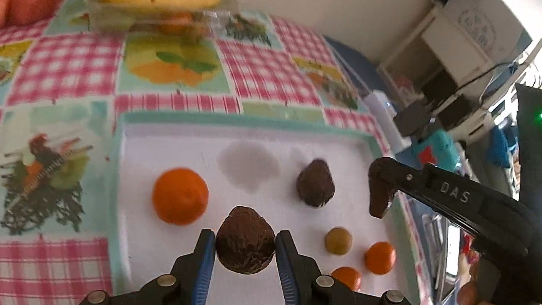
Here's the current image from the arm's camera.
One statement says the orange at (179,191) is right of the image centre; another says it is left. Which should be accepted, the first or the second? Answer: the second
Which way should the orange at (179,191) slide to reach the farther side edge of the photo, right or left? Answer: right
